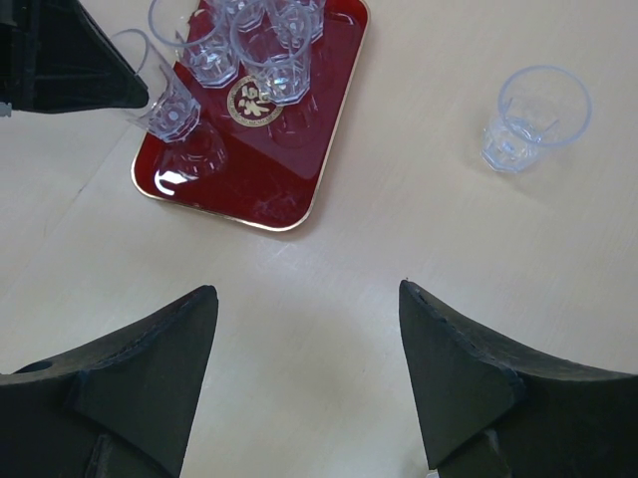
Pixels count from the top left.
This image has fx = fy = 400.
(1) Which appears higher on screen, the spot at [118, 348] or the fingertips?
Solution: The fingertips are higher in the image.
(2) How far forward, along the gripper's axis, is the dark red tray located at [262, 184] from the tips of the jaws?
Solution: Close to 7 inches.
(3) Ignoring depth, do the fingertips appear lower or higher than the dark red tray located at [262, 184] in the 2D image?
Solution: In the 2D image, the fingertips appear lower than the dark red tray located at [262, 184].
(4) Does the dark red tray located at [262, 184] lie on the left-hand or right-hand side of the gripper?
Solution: Looks like left.
